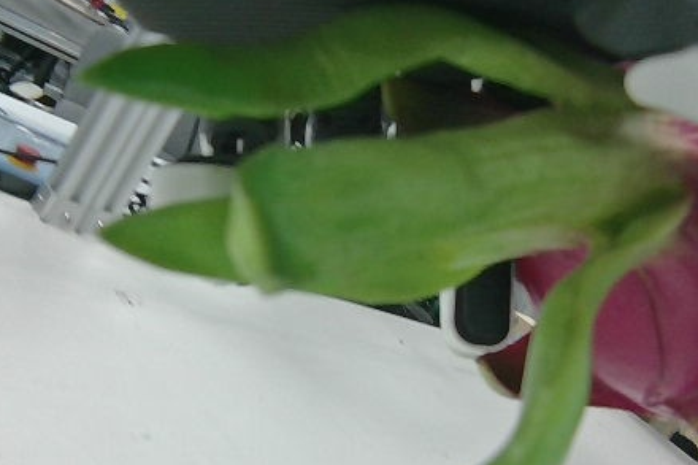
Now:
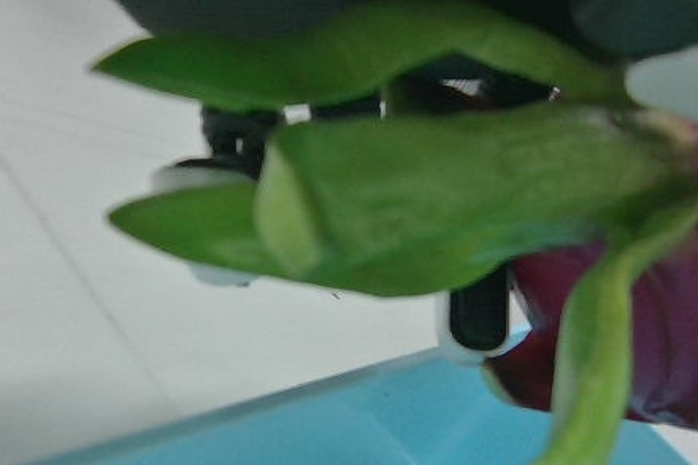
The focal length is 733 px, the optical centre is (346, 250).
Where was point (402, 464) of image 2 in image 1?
out of view
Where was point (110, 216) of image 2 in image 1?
moved
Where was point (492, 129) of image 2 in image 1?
moved
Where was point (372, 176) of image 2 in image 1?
moved
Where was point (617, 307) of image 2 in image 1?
moved
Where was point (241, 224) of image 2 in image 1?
moved
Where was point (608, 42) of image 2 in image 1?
on the gripper
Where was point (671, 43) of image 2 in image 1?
on the gripper
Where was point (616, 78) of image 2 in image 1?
on the gripper
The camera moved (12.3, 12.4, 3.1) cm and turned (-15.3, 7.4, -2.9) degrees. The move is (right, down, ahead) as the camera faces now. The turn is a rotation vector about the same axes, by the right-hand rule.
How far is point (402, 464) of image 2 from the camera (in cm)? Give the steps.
In image 1: out of view, so can't triangulate
Depth ~ 37.1 cm
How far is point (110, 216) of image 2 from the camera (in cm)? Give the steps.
In image 1: it moved, so can't triangulate
Depth ~ 11.1 cm
